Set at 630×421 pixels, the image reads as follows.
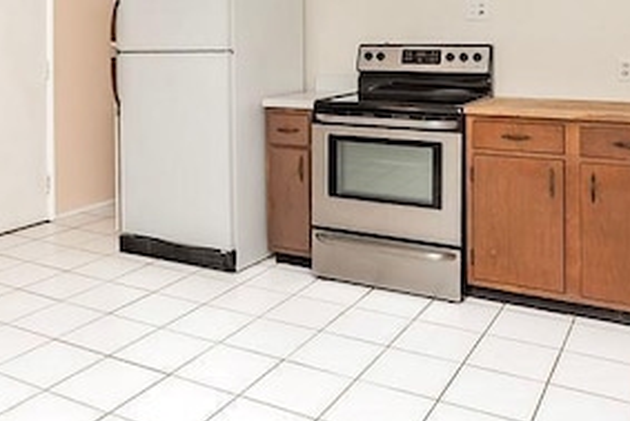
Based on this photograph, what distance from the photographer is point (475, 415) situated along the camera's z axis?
235 cm

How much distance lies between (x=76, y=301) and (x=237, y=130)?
3.69 ft

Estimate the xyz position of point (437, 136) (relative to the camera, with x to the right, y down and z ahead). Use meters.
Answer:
(0.57, -0.35, 3.22)

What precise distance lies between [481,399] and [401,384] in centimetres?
28

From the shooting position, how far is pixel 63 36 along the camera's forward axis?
15.3 ft

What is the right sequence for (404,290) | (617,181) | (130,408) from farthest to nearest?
1. (404,290)
2. (617,181)
3. (130,408)

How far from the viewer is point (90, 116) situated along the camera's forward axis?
4.96m

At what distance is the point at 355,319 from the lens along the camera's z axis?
3.16 metres

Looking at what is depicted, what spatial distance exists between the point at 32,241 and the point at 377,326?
2.39m

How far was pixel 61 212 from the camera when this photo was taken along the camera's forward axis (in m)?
4.87

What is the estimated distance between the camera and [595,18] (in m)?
3.32

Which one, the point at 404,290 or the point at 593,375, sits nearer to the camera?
the point at 593,375

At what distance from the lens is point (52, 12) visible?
14.9 ft

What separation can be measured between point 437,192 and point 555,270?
0.62 meters

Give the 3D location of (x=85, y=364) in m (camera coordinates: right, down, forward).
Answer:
(-0.85, 0.56, 2.76)

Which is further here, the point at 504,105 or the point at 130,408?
the point at 504,105

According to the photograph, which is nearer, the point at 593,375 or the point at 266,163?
the point at 593,375

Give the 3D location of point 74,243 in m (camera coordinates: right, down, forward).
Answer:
(-1.45, 0.18, 4.35)

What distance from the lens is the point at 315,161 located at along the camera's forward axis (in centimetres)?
360

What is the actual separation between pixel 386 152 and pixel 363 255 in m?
0.52

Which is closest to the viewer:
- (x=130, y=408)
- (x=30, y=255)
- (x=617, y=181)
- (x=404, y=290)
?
(x=130, y=408)

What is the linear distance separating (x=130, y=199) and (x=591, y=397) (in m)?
2.69

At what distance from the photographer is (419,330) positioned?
3.03 m
